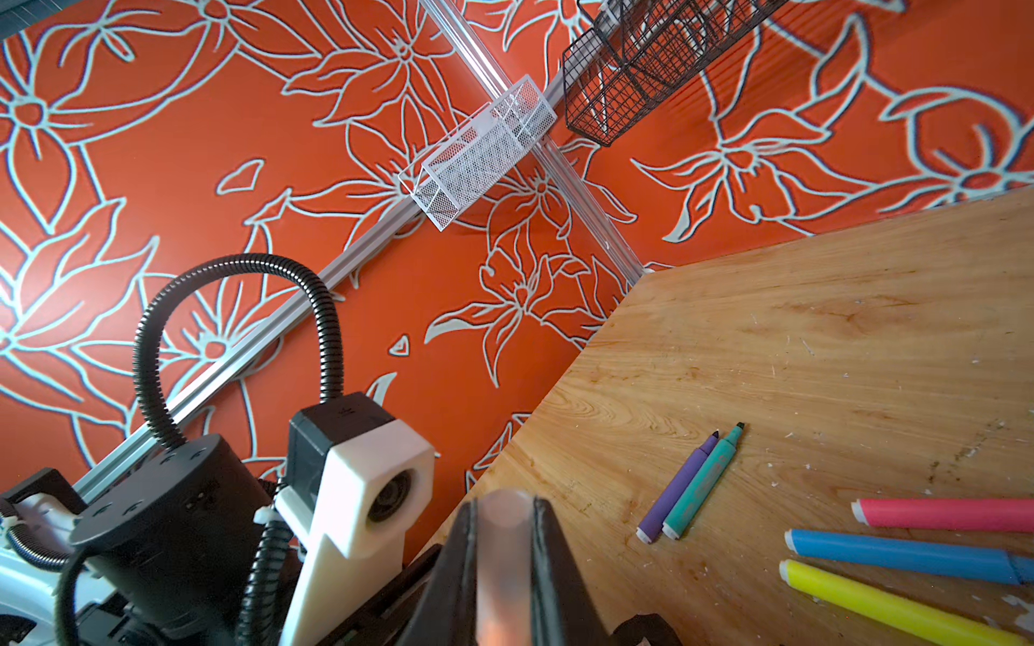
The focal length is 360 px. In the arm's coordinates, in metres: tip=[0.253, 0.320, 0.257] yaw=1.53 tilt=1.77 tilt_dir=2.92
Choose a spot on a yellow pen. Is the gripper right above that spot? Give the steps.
Yellow pen: at (913, 615)
Where the gripper would land: below the image
Offset right in the image ≈ 0.088 m
Offset up in the image ≈ 0.073 m
Image right, in the arm's axes = (cos(yaw), sin(yaw)) = (cos(1.53), sin(1.53)) = (0.041, 0.999)
Image up, in the arm's axes = (-sin(yaw), cos(yaw)) = (-0.999, 0.041)
Move = offset right · image right + offset up · image up = 0.088 · (0.041, 0.999) + 0.073 · (-0.999, 0.041) = (-0.069, 0.091) m
Goal = tip + move = (0.253, 0.320) + (-0.069, 0.091) = (0.184, 0.411) m
Distance to move = √((-0.069)² + 0.091²) = 0.114 m
Lined up (within 0.02 m)? 0.114 ≥ 0.02, so no
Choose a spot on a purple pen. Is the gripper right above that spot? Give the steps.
Purple pen: at (648, 532)
Where the gripper would land: below the image
Offset right in the image ≈ -0.018 m
Offset up in the image ≈ 0.202 m
Image right, in the arm's axes = (cos(yaw), sin(yaw)) = (cos(1.53), sin(1.53)) = (0.041, 0.999)
Image up, in the arm's axes = (-sin(yaw), cos(yaw)) = (-0.999, 0.041)
Move = offset right · image right + offset up · image up = -0.018 · (0.041, 0.999) + 0.202 · (-0.999, 0.041) = (-0.203, -0.010) m
Goal = tip + move = (0.253, 0.320) + (-0.203, -0.010) = (0.050, 0.310) m
Distance to move = √((-0.203)² + (-0.010)²) = 0.203 m
Lined up (within 0.02 m)? 0.203 ≥ 0.02, so no
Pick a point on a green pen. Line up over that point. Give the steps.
Green pen: at (680, 517)
Where the gripper would land: below the image
Offset right in the image ≈ 0.014 m
Offset up in the image ≈ 0.195 m
Image right, in the arm's axes = (cos(yaw), sin(yaw)) = (cos(1.53), sin(1.53)) = (0.041, 0.999)
Image up, in the arm's axes = (-sin(yaw), cos(yaw)) = (-0.999, 0.041)
Move = offset right · image right + offset up · image up = 0.014 · (0.041, 0.999) + 0.195 · (-0.999, 0.041) = (-0.194, 0.022) m
Goal = tip + move = (0.253, 0.320) + (-0.194, 0.022) = (0.059, 0.342) m
Distance to move = √((-0.194)² + 0.022²) = 0.195 m
Already lined up (within 0.02 m)? 0.195 ≥ 0.02, so no
